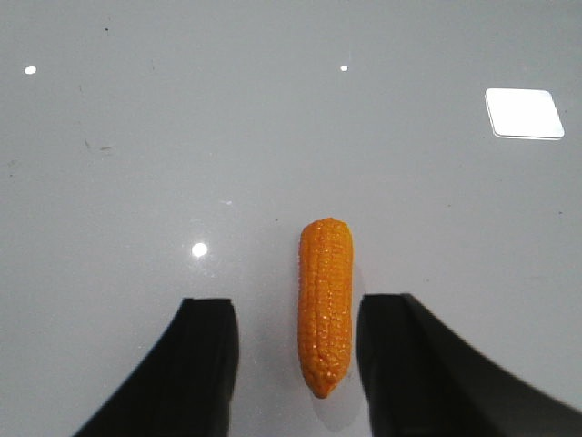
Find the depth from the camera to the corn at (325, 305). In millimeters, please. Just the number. 319
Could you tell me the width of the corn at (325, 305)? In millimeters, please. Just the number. 39
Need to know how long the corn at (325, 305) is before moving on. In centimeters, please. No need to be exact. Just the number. 13
